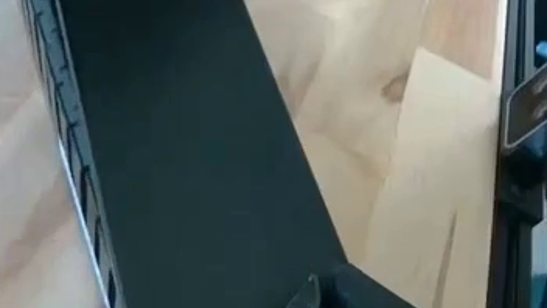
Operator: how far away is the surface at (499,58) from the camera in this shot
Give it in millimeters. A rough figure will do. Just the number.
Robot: 299
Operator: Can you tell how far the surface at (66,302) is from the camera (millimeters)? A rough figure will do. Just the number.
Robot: 146
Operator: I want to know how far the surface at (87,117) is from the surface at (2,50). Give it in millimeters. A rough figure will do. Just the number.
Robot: 99
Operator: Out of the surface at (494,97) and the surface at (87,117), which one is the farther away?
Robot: surface at (494,97)
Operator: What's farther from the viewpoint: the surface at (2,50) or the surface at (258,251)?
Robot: surface at (2,50)
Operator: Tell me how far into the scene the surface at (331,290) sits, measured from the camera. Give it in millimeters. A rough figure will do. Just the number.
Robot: 90
